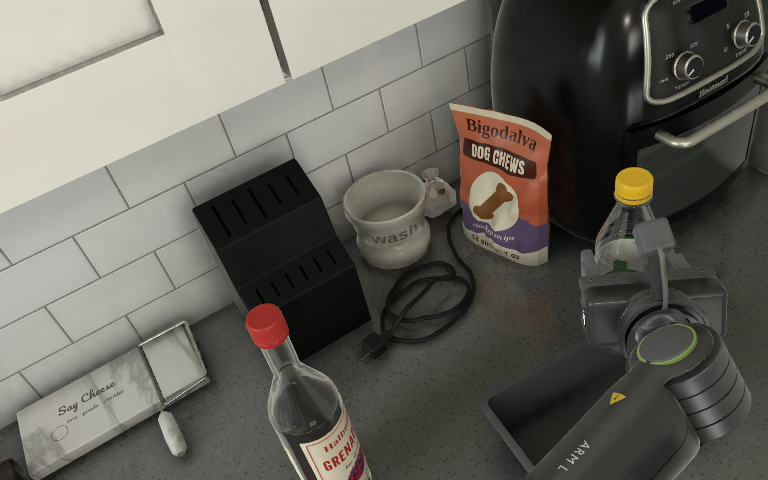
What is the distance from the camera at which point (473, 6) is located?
99.1 centimetres

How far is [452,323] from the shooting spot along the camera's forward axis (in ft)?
3.042

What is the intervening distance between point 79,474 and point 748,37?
3.187 ft

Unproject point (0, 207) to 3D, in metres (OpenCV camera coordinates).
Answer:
(-0.266, -0.023, 0.476)

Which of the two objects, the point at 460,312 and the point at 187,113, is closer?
the point at 187,113

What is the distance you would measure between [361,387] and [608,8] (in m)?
0.543

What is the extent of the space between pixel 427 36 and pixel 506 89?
142mm

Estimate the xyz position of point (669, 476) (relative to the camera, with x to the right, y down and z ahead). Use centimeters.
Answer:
(18.4, 15.3, 44.2)

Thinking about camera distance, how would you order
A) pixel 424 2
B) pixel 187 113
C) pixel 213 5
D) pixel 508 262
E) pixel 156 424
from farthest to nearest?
pixel 508 262 → pixel 156 424 → pixel 424 2 → pixel 187 113 → pixel 213 5

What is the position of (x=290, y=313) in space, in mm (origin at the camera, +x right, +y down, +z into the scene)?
(-119, 94, 875)

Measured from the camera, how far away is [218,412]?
898 mm

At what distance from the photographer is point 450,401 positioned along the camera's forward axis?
84.4 cm

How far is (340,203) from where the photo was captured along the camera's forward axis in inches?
41.46

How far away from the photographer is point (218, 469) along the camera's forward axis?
2.741ft

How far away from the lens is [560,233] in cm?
102.1

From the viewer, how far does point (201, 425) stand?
34.96 inches

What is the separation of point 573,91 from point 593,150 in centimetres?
7.9

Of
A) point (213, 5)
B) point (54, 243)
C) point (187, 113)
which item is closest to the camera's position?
point (213, 5)

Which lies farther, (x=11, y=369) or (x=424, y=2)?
(x=11, y=369)

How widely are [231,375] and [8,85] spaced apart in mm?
571

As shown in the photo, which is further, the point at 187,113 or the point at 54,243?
the point at 54,243

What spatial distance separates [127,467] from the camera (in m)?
0.862

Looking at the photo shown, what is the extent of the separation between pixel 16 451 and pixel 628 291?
81.0 cm
